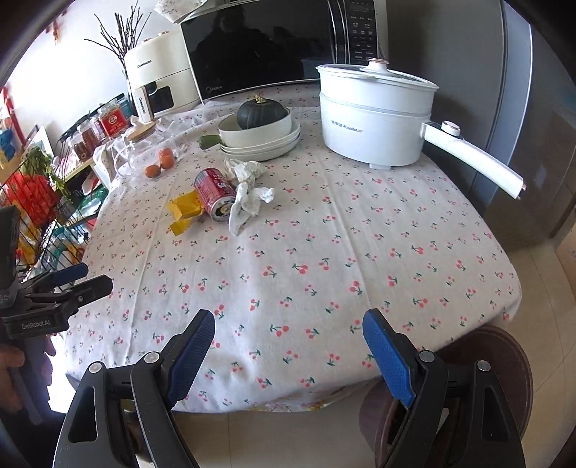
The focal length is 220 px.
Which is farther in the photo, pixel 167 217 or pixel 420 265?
pixel 167 217

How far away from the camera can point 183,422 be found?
39.2 centimetres

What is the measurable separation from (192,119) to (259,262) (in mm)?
506

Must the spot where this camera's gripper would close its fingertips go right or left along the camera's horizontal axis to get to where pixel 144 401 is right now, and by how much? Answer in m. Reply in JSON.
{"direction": "left", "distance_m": 0.046}

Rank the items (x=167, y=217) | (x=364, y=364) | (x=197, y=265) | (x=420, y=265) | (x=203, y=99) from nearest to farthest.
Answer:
(x=364, y=364) → (x=420, y=265) → (x=197, y=265) → (x=167, y=217) → (x=203, y=99)

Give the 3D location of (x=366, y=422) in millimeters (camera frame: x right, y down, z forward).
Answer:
(143, 313, 303)

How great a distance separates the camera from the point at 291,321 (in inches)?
8.36

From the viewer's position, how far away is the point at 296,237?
0.925 feet

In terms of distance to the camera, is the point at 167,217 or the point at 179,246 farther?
the point at 167,217

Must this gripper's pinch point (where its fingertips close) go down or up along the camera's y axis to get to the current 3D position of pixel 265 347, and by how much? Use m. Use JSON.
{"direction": "down", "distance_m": 0.053}

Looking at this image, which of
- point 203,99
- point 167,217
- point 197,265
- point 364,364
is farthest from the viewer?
point 203,99

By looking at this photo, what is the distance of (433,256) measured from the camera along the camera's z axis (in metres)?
0.240

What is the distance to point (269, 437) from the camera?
370 mm

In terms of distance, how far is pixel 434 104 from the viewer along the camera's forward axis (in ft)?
1.344

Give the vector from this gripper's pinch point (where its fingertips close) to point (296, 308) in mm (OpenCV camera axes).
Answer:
(6, 19, 92)

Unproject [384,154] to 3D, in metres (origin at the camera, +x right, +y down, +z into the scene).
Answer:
(0.166, -0.173, 0.336)

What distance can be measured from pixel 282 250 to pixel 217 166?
0.273 meters

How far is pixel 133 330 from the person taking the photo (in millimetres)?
228

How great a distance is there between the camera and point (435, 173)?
1.156ft

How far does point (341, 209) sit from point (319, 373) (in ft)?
0.721

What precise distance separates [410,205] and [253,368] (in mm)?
310

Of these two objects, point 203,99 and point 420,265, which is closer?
point 420,265

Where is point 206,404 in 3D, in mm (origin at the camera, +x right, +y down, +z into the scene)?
(-94, 172, 196)

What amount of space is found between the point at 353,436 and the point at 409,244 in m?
0.425

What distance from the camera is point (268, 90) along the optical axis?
456 mm

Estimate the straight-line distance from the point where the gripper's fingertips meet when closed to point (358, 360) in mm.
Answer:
101

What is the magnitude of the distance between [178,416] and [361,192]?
654 millimetres
